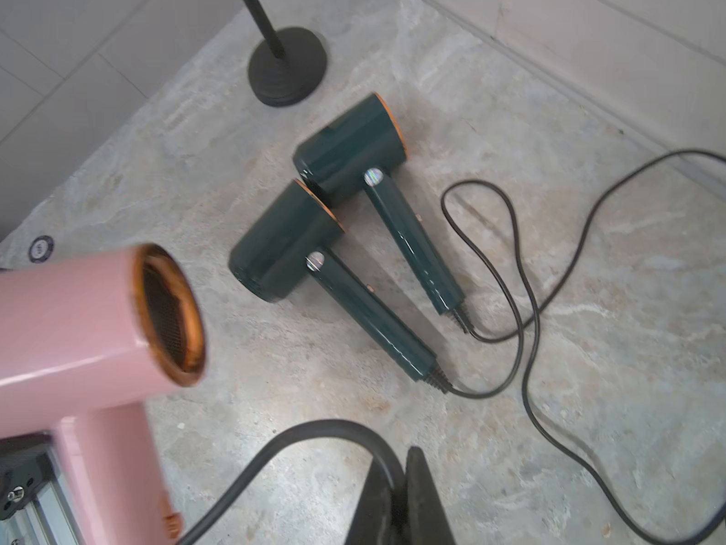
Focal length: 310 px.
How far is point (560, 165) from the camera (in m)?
0.352
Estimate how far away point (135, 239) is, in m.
0.432
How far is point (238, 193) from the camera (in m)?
0.421
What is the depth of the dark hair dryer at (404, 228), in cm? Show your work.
Actual size: about 23.5 cm
Opposite edges: (331, 123), (463, 313)
Size in the image = sqrt((463 - 331)^2 + (313 - 123)^2) = 231 px
Distance = focal length * actual size / size in the image = 310 * 23.5 / 231 = 31.5 cm
